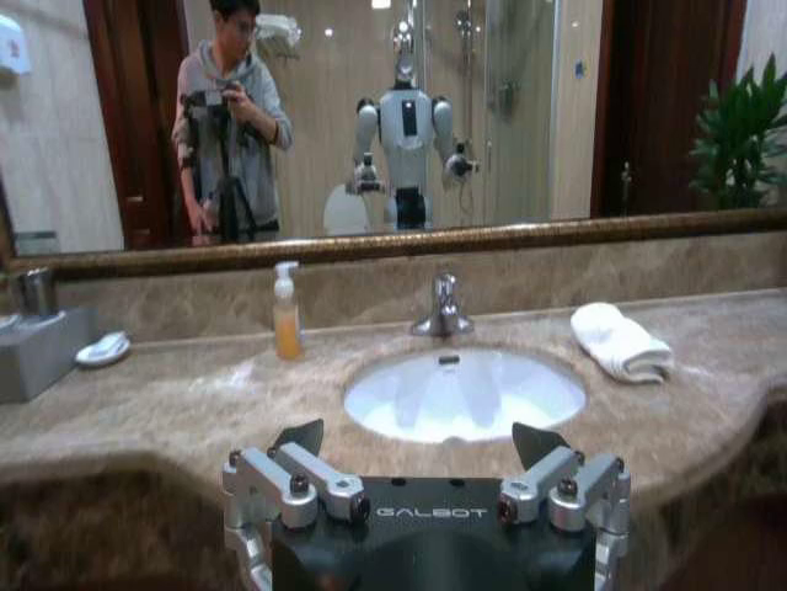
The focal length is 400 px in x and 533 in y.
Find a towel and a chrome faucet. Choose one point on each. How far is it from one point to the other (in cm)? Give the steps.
Towel: at (635, 357), depth ≈ 68.8 cm
Chrome faucet: at (446, 323), depth ≈ 90.9 cm
Offset across the image ≈ 30.3 cm
Depth offset = 90.9 − 68.8 = 22.1 cm
Total distance = √(offset across the image² + depth offset²) = √(30.3² + 22.1²) = 37.5 cm
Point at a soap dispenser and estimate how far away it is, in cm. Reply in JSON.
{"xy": [285, 308], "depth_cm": 85.5}
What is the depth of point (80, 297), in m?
0.935
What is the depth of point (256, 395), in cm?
73.8
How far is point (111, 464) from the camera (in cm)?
62.7
